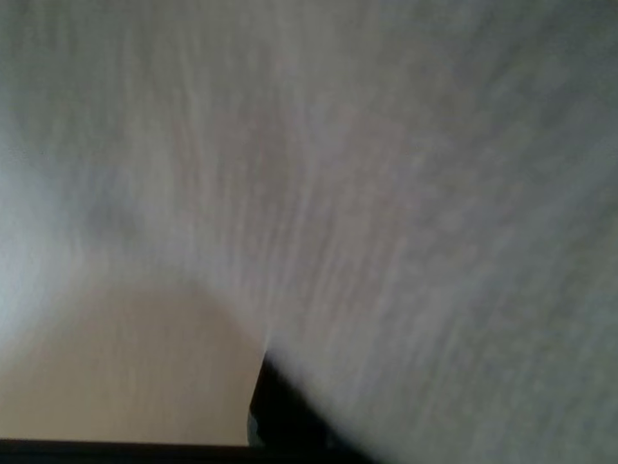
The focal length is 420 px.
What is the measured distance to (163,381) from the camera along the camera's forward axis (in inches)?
13.40

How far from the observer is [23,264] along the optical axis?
334 mm

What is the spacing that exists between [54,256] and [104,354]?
92 mm

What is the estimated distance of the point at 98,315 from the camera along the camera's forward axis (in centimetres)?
33.4

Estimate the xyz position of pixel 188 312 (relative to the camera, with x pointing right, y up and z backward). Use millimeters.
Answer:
(-92, -61, -311)

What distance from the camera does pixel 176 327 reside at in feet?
1.04

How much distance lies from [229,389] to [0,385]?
0.25 meters

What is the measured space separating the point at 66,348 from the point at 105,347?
0.138 feet

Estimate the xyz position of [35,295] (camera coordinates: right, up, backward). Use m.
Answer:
(-0.232, -0.054, -0.343)

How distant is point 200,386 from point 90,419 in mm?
134

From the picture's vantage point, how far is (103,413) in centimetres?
37.1

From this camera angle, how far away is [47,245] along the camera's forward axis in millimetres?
323

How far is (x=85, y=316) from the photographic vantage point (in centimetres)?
33.8

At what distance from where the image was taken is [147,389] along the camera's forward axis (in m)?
0.35

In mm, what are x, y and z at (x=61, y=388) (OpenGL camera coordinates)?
(-229, -145, -374)

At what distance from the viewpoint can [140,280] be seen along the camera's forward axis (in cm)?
31.2

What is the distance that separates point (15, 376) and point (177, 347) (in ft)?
0.63
